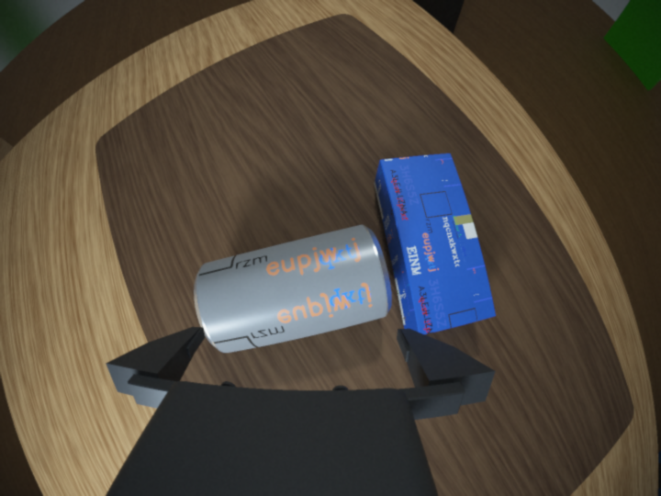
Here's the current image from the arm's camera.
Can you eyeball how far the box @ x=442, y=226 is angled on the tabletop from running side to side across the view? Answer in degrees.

81

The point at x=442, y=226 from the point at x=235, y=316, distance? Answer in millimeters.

152

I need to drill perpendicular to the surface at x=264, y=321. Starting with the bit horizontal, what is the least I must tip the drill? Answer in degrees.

55

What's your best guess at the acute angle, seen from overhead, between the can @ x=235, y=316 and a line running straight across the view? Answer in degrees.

14

